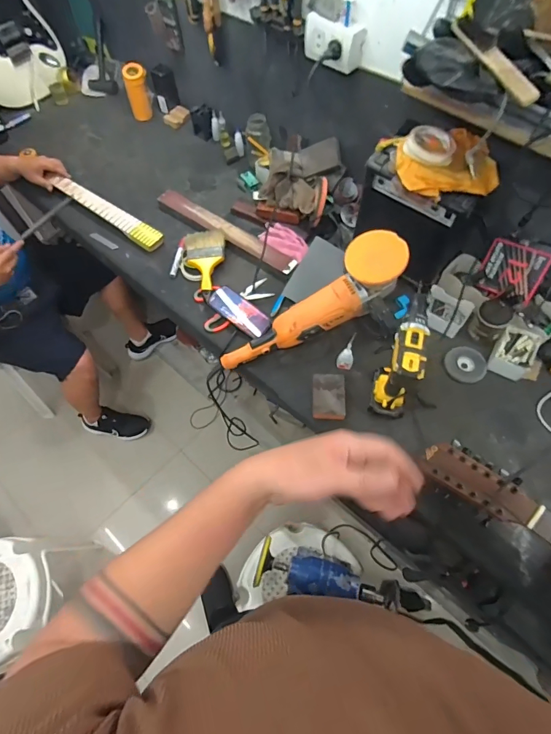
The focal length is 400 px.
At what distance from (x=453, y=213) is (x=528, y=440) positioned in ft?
1.635

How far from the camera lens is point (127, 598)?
353mm

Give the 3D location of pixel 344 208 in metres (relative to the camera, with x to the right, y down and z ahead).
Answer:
(0.178, -0.410, 1.100)

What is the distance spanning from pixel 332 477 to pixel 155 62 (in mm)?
1583

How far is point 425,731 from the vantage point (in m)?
0.217

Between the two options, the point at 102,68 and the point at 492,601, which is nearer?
the point at 492,601

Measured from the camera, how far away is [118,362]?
1.838m

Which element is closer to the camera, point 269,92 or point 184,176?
point 269,92

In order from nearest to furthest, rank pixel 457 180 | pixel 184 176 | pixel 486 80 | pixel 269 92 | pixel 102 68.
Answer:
pixel 486 80
pixel 457 180
pixel 269 92
pixel 184 176
pixel 102 68

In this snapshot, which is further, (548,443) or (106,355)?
(106,355)

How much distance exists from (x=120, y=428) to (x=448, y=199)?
1.392m

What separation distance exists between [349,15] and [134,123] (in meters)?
0.857

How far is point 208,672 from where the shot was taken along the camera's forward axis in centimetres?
22.0

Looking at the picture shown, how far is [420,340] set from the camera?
75.0 cm

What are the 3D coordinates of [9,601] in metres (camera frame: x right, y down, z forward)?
(-0.701, 0.620, 0.993)

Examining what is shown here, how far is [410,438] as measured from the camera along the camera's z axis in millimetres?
867

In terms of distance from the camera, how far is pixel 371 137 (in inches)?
40.83

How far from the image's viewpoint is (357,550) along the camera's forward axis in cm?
137.9

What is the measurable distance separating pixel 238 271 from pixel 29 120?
3.502 ft

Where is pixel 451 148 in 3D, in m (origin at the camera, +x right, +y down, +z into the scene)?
(0.351, -0.435, 0.860)

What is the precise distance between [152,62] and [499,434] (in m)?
1.567

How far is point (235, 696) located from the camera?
0.665 ft

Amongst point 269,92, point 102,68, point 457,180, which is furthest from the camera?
point 102,68
